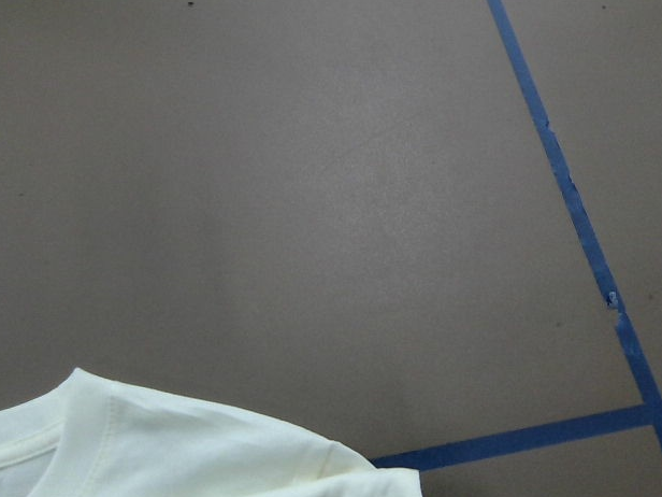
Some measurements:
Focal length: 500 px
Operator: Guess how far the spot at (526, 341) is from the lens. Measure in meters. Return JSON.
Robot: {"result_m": 0.262}
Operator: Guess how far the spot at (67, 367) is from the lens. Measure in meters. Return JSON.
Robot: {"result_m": 0.261}
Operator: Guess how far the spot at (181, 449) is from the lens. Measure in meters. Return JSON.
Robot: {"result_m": 0.236}
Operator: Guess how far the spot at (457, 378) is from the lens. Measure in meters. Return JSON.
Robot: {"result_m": 0.255}
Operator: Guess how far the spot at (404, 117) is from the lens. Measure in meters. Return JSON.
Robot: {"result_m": 0.317}
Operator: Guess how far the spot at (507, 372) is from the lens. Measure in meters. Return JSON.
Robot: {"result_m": 0.256}
